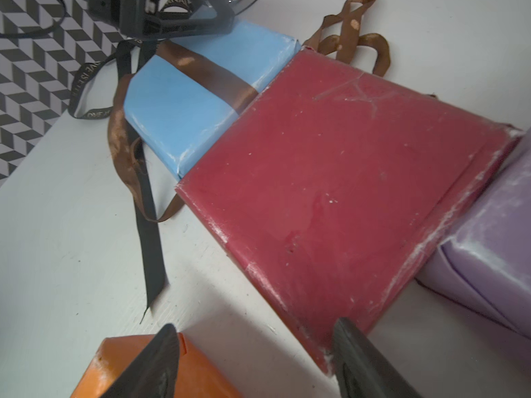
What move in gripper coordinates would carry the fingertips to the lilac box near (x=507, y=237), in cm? right by 10.1 / up by 3.6 / forward by 1.4
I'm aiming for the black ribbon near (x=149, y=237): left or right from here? left
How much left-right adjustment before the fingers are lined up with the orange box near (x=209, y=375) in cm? left by 2.6
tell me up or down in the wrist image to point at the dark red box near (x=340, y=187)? up
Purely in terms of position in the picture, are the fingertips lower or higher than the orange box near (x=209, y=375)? Higher.
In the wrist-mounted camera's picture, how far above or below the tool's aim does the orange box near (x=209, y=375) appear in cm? down by 8.7
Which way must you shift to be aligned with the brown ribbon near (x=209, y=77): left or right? left
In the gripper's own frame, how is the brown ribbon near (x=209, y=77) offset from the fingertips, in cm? left by 3.0 / up by 8.9 / forward by 14.9
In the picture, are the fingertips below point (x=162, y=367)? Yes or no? No.
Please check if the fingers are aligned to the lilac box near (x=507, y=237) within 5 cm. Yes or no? No.
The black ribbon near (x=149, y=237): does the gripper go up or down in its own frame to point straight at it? down
